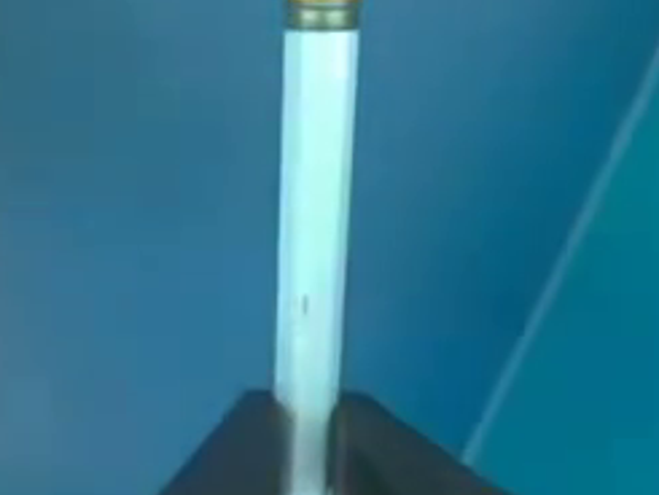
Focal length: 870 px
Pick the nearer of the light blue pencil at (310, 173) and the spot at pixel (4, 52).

The light blue pencil at (310, 173).

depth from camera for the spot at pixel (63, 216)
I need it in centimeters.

17.4 centimeters.

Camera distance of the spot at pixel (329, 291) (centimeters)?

9.8 centimeters.

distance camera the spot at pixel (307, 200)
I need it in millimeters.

95 millimeters.

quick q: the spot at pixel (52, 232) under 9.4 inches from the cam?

Yes.

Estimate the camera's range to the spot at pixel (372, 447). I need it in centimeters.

9.2 centimeters.

